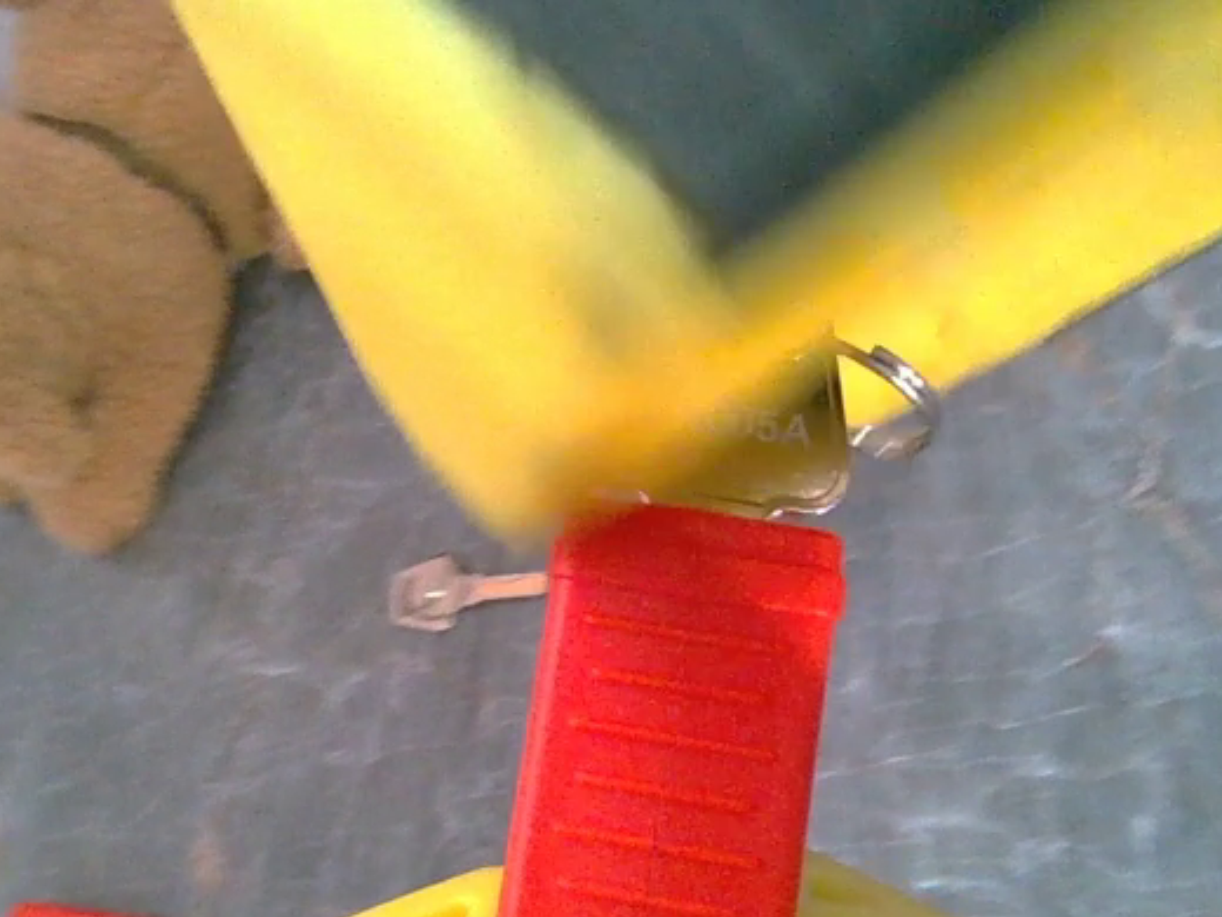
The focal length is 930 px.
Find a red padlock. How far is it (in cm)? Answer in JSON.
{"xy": [663, 800], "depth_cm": 6.1}
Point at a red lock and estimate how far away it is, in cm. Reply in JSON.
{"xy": [673, 753], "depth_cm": 6.2}
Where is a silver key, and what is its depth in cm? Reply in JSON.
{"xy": [793, 436], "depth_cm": 8.5}
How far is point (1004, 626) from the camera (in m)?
0.218
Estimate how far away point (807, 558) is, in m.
0.064
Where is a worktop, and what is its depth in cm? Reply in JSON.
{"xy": [1157, 706], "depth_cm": 19.8}
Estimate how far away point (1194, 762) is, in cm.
19.1
